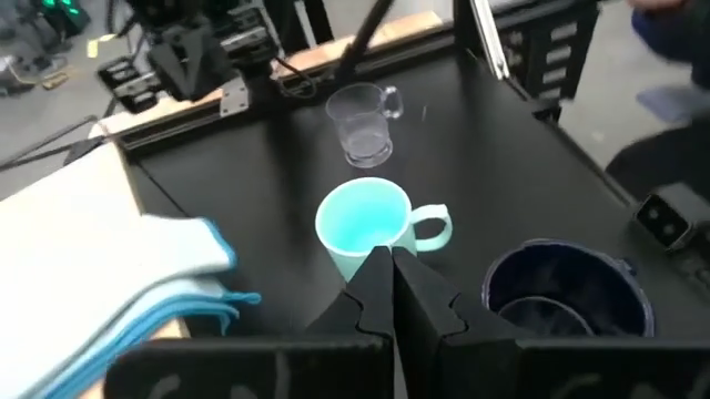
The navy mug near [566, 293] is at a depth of 29.6 cm.
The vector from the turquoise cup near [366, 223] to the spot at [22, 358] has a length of 26.6 cm.
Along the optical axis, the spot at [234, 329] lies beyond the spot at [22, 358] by 16.1 cm.
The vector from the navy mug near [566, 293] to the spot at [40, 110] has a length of 390.5 cm.
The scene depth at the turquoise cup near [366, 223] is 35.8 cm.
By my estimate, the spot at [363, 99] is 47.2 cm from the camera.
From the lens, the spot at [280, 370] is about 3.9 cm away.
